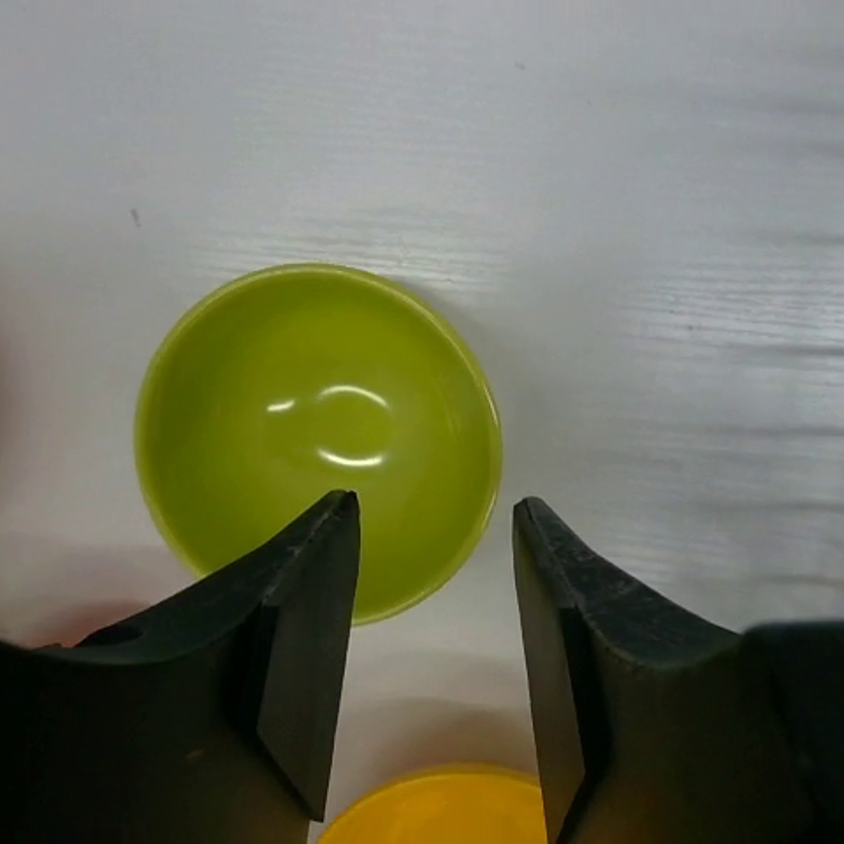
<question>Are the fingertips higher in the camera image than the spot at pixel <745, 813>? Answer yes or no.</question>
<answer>yes</answer>
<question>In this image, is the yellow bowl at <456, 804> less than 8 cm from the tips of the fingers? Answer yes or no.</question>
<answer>no</answer>
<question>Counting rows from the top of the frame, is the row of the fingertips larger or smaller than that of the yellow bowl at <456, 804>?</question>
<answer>smaller</answer>
